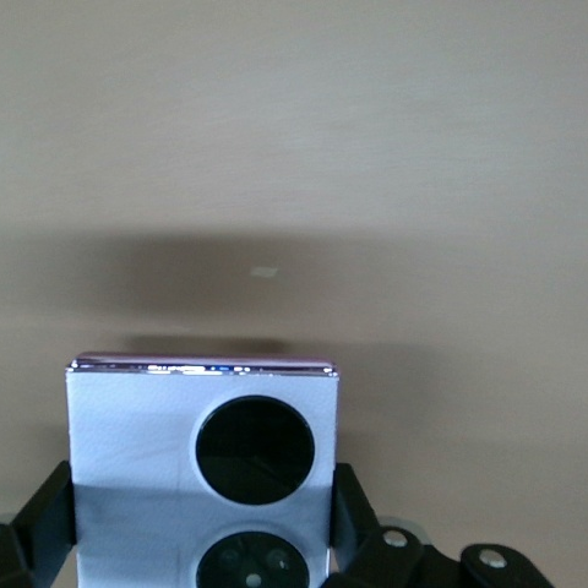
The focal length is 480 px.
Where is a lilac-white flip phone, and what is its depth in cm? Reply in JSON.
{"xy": [205, 478], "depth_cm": 12.9}
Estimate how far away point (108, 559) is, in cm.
13.4
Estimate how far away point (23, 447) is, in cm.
19.7
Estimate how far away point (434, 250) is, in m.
0.172
